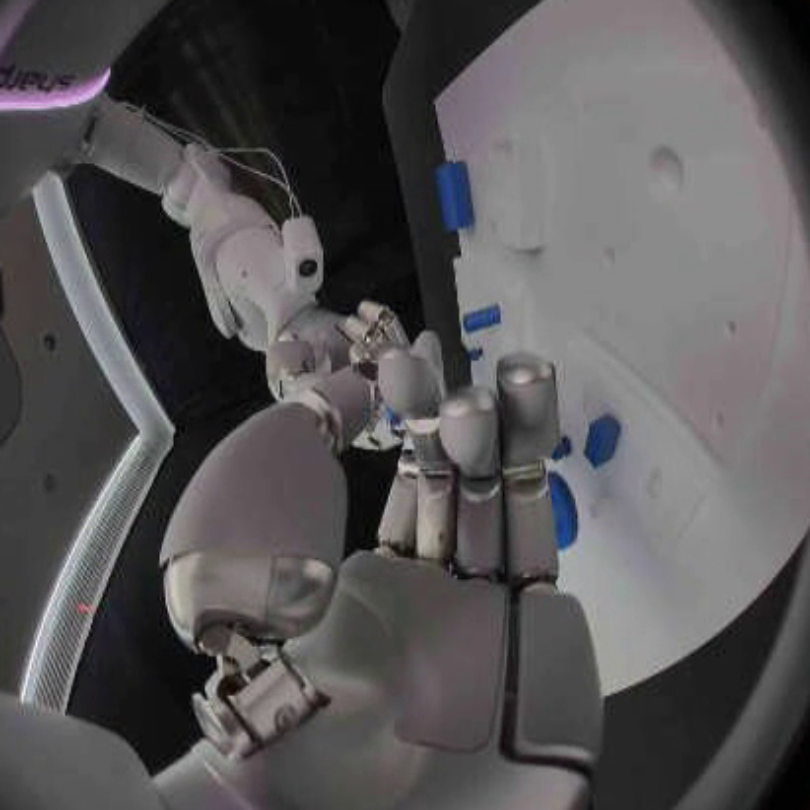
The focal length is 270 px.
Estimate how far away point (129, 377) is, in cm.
128.1
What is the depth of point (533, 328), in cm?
18.5
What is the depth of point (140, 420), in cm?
137.4
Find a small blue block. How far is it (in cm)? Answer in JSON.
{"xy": [452, 184], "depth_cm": 21.8}
